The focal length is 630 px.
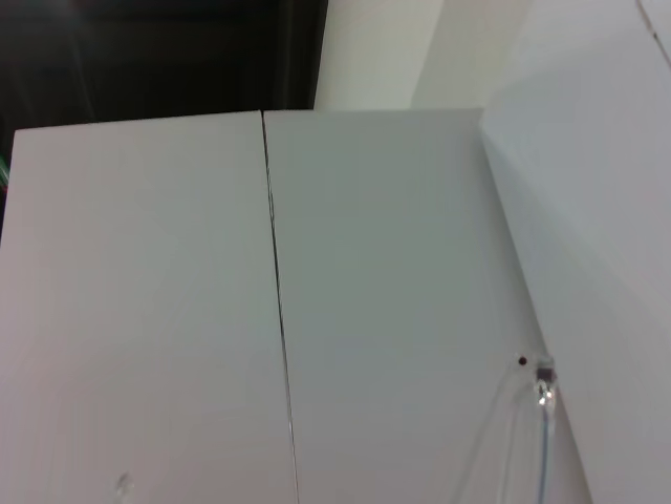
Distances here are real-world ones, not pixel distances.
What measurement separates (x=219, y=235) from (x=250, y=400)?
253 mm

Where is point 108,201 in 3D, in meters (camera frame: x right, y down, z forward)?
(-0.352, -0.079, 0.961)

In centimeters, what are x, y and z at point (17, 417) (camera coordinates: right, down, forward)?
(-41.0, 20.6, 80.7)

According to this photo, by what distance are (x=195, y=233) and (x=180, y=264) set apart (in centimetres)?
5.3

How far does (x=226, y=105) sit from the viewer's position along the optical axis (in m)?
3.95

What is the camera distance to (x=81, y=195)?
0.96 meters

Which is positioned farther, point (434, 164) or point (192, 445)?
point (434, 164)

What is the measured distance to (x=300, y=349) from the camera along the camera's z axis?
0.88 m

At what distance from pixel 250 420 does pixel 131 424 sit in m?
0.15

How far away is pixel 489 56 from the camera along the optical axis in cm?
106.4

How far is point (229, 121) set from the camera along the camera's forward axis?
1.04m

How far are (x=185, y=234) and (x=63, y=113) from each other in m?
3.40

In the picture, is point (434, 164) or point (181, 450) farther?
point (434, 164)

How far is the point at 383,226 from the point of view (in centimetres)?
98.0

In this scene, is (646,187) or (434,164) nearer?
(646,187)

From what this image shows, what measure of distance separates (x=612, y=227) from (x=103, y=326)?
662 mm

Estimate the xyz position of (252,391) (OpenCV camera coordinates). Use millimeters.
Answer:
(-121, 184, 849)

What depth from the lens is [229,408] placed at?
835mm

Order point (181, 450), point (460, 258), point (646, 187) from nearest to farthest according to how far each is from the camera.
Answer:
point (646, 187) → point (181, 450) → point (460, 258)

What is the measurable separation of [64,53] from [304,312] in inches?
126.49

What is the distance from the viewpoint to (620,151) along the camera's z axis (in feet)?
2.29

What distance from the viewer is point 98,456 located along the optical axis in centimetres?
79.5

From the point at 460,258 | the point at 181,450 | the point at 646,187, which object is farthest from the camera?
the point at 460,258
